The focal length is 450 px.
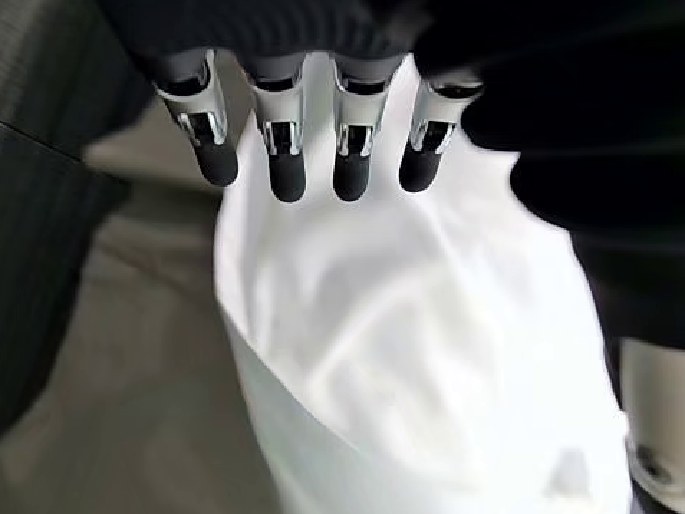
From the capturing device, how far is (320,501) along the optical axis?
0.214m

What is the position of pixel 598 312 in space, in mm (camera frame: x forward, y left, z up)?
(75, -41, -9)

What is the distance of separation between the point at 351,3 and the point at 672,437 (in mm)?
79

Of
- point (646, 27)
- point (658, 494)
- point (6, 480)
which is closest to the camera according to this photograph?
point (646, 27)

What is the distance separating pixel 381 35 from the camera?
0.225 feet

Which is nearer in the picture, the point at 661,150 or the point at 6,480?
the point at 661,150

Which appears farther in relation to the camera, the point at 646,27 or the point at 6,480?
the point at 6,480

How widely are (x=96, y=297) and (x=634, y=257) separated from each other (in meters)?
0.420

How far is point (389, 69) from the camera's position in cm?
10.4

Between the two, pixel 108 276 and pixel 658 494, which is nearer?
pixel 658 494

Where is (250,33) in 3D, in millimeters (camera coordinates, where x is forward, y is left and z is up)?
(70, 14, 34)

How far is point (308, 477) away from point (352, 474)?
0.076ft

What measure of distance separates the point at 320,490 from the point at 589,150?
0.205 m

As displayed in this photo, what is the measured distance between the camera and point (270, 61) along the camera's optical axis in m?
0.088

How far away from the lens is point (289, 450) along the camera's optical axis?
0.213 meters

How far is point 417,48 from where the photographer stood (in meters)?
0.065

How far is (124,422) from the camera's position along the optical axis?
0.341 metres

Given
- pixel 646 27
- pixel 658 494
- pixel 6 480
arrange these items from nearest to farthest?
pixel 646 27, pixel 658 494, pixel 6 480

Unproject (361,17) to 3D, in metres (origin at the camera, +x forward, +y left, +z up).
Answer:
(0.065, -0.002, 0.034)

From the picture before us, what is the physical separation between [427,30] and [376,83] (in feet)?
0.194

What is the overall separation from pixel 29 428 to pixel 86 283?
136 millimetres

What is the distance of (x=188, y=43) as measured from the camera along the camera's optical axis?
0.240ft

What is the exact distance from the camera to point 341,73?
0.395 ft
